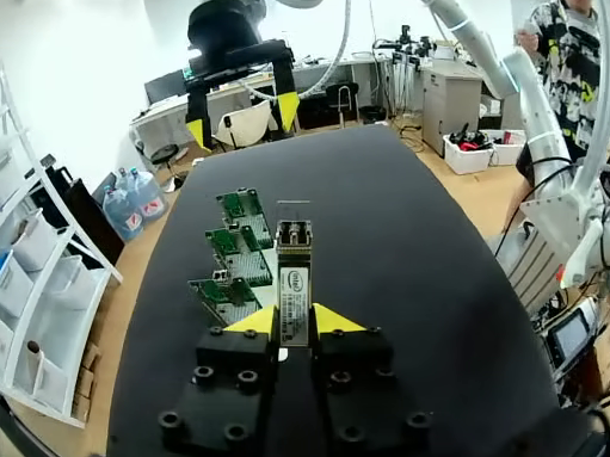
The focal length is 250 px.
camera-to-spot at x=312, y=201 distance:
21.5 inches.
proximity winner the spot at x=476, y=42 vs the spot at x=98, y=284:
The spot at x=476, y=42.
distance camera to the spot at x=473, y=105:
60.8 inches.
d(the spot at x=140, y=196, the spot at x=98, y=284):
32.1 inches.
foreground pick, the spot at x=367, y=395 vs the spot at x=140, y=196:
The spot at x=367, y=395.
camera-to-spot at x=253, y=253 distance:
12.6 inches.
